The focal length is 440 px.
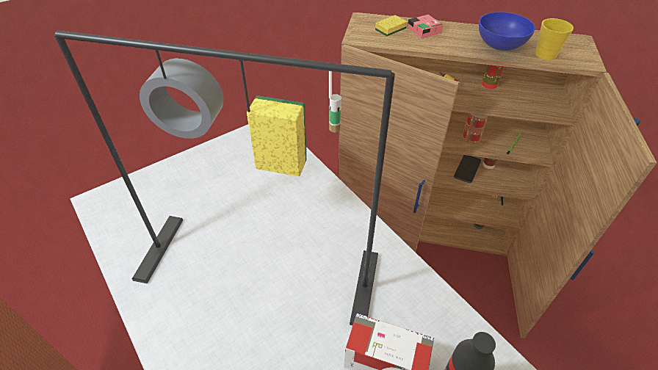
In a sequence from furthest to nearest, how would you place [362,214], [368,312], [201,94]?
[362,214], [368,312], [201,94]

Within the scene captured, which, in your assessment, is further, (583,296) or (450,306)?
(583,296)

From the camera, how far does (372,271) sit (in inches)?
33.57

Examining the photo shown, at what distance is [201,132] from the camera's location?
24.86 inches

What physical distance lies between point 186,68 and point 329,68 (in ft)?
0.695

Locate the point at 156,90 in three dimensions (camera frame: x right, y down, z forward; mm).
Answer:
(-244, -134, 623)

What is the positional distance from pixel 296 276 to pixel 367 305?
151 mm

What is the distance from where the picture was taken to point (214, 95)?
610mm

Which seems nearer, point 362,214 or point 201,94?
point 201,94

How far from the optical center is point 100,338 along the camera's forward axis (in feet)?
5.392

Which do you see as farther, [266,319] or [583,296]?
[583,296]

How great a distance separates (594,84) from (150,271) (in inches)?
50.22

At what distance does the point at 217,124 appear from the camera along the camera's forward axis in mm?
2514

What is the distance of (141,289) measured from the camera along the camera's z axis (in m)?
0.838

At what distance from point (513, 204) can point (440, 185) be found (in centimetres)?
39.5

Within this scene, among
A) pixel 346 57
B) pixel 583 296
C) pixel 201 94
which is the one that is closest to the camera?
pixel 201 94

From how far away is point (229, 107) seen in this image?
262.4cm

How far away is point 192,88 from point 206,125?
0.196 ft

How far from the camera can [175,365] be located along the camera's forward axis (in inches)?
29.09

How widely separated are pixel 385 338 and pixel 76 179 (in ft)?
6.740

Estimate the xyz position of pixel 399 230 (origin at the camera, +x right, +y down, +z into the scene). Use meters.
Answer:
(0.277, 0.179, 1.738)

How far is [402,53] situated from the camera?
1327 millimetres

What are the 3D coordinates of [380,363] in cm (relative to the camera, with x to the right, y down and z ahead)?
(8.0, 27.4, 67.6)
